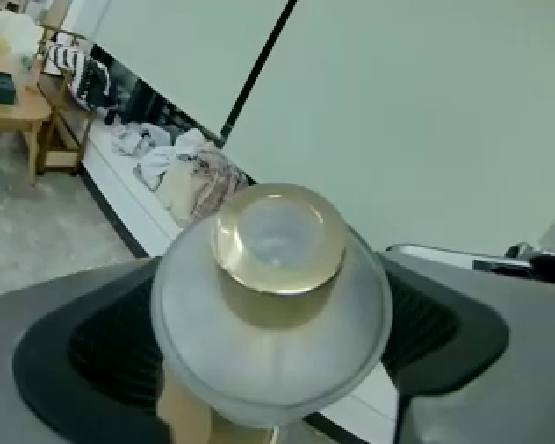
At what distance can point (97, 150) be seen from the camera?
141.9 cm

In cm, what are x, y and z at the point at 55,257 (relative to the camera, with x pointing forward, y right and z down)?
(108.5, -102.6, 23.7)

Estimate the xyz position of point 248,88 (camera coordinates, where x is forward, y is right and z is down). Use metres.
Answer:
(1.115, -0.137, -0.610)

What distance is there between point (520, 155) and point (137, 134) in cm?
182.9

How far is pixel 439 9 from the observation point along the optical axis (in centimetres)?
69.8

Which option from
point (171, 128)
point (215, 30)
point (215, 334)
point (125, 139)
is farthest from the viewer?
point (171, 128)

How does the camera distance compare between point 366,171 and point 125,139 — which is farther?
point 125,139

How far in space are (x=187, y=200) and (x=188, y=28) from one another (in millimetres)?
1000

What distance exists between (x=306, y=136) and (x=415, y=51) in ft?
1.817

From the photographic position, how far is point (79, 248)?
1217mm

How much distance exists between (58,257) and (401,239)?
149.2 cm

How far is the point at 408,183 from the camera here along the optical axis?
93.0 cm

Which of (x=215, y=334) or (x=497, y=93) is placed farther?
(x=497, y=93)

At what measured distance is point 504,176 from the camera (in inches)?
30.61

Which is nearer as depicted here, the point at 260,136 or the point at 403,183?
the point at 403,183

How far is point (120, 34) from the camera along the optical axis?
1.455 metres

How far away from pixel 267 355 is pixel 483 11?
48.52 inches

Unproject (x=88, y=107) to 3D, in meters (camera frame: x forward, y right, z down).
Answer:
(1.322, -1.182, -0.624)

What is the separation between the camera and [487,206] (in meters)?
0.830

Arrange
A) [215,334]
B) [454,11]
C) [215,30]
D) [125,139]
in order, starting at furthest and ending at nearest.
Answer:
1. [125,139]
2. [215,30]
3. [454,11]
4. [215,334]

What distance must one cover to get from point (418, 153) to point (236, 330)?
0.995 m

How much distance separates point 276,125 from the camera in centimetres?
109.7

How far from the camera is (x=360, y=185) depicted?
1008mm
